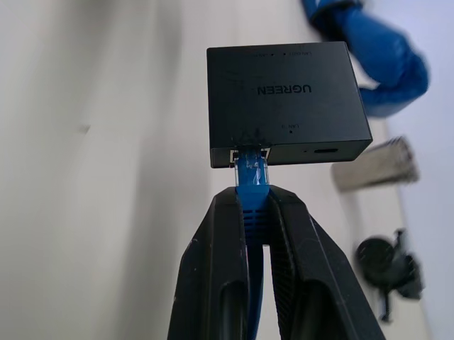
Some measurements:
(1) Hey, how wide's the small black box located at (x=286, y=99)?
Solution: 5.6cm or so.
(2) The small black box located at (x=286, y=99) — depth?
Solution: It's about 10.2cm away.
